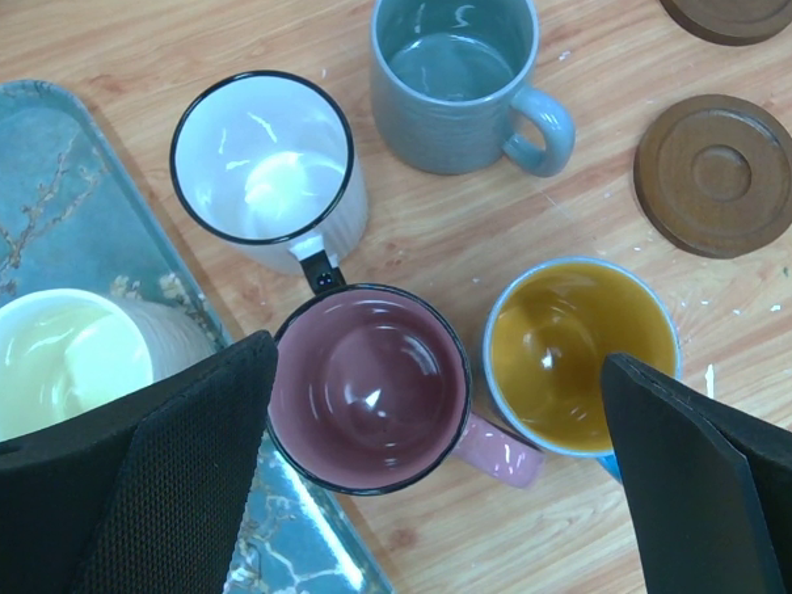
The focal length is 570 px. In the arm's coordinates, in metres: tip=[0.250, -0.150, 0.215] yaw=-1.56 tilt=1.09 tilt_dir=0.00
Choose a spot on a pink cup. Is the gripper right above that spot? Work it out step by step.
Pink cup: pixel (369, 420)
Going straight down, the gripper lands at: (434, 383)
Offset right in the image ≈ -0.038 m
Offset up in the image ≈ -0.022 m
Image right, in the arm's axes = (cos(yaw), sin(yaw)) = (cos(-1.56), sin(-1.56)) = (0.011, -1.000)
Image up, in the arm's axes = (-sin(yaw), cos(yaw)) = (1.000, 0.011)
Move = offset right * image right + offset up * image up = -0.038 * (0.011, -1.000) + (-0.022) * (1.000, 0.011) = (-0.022, 0.038) m
New position = tip + move = (0.250, -0.150) + (-0.022, 0.038) = (0.228, -0.112) m
Distance to move = sqrt((-0.022)^2 + 0.038^2) = 0.044 m
Lined up (within 0.02 m)? 0.044 >= 0.02, so no
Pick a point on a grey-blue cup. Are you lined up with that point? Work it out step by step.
Grey-blue cup: pixel (454, 17)
Going straight down, the gripper lands at: (434, 383)
Offset right in the image ≈ 0.008 m
Offset up in the image ≈ 0.226 m
Image right, in the arm's axes = (cos(yaw), sin(yaw)) = (cos(-1.56), sin(-1.56)) = (0.011, -1.000)
Image up, in the arm's axes = (-sin(yaw), cos(yaw)) = (1.000, 0.011)
Move = offset right * image right + offset up * image up = 0.008 * (0.011, -1.000) + 0.226 * (1.000, 0.011) = (0.226, -0.006) m
New position = tip + move = (0.250, -0.150) + (0.226, -0.006) = (0.476, -0.156) m
Distance to move = sqrt(0.226^2 + (-0.006)^2) = 0.226 m
Lined up (within 0.02 m)? 0.226 >= 0.02, so no
